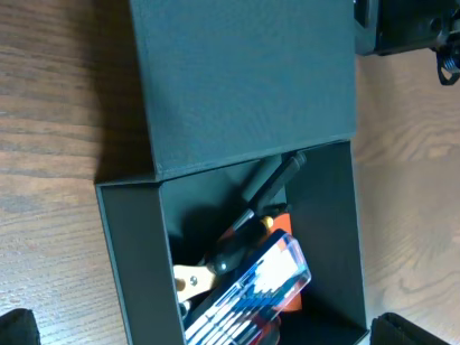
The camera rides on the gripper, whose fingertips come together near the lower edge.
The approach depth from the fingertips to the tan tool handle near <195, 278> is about 13.8cm.
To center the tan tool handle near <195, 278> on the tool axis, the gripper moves 0.8cm left and 9.0cm down.
